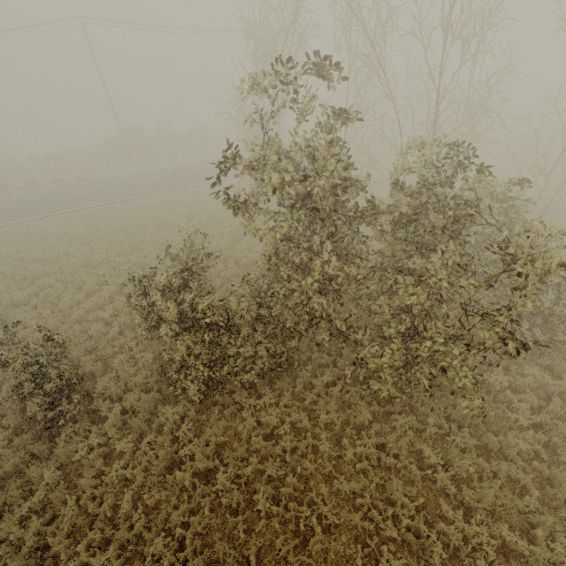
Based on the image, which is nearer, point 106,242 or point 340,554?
point 340,554

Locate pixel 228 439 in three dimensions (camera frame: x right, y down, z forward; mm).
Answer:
(-1491, 4279, 7758)

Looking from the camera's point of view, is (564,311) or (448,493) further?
(564,311)

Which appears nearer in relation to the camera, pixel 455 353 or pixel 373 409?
pixel 455 353

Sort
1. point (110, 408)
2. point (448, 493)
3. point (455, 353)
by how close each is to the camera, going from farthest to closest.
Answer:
point (110, 408) > point (448, 493) > point (455, 353)

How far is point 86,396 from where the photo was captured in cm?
826

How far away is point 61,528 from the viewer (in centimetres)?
637

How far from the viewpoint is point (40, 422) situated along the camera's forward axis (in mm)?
8062

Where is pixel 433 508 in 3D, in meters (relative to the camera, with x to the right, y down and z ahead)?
(3.40, 5.09, 6.38)

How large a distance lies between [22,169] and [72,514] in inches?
1376

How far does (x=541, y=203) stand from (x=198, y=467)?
2073 cm

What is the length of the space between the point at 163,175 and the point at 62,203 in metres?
8.31

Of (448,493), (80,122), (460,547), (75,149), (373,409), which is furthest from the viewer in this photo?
(80,122)

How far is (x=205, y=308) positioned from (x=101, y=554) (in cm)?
561

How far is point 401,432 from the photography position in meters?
7.54

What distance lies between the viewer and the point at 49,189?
83.1 feet

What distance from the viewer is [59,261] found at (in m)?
15.6

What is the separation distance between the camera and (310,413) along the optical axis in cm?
827

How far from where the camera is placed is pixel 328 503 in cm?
643

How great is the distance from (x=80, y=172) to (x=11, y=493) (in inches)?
1173

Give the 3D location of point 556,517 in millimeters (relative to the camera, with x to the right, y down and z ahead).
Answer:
(5482, 4703, 5668)
